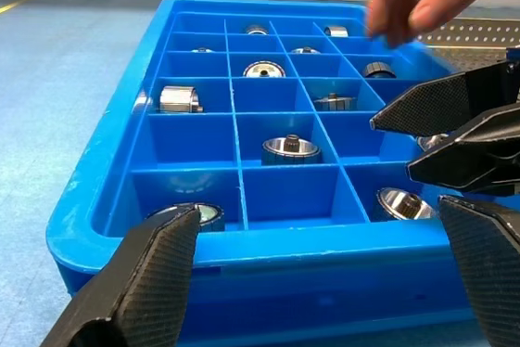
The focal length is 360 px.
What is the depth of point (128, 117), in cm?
17.0
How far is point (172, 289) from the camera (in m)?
0.080
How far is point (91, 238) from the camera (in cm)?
11.0
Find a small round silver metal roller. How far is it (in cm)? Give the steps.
Location: (288, 150)
Edge pixels: (262, 150), (318, 148)
Size in pixels = sqrt((318 - 262)^2 + (150 - 148)^2) = 56 px
Real size: about 3.3 cm
Depth = focal length * real size / size in pixels = 360 * 3.3 / 56 = 21.2 cm
